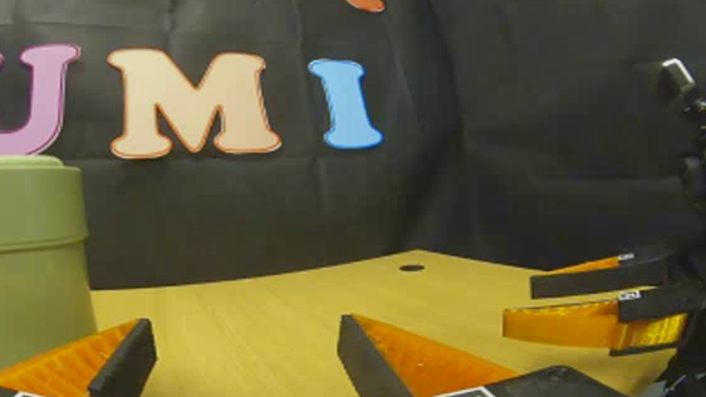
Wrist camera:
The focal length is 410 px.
[request] Depth reading at the surface at (451, 114)?
1. 41.5 inches
2. 20.0 inches
[reply] 1
[request] Depth reading at the surface at (251, 356)?
1. 2.9 inches
2. 5.3 inches
3. 9.6 inches
4. 17.4 inches
[reply] 4
[request] Depth reading at the surface at (434, 219)?
1. 8.6 inches
2. 40.5 inches
3. 24.2 inches
4. 14.4 inches
[reply] 2
[request] Depth reading at the surface at (347, 153)?
1. 100.5 inches
2. 60.4 inches
3. 36.3 inches
[reply] 3
[request] Depth reading at the surface at (184, 84)?
1. 13.8 inches
2. 28.6 inches
[reply] 2
[request] Depth reading at the surface at (233, 283)?
1. 15.0 inches
2. 30.5 inches
3. 7.3 inches
[reply] 2
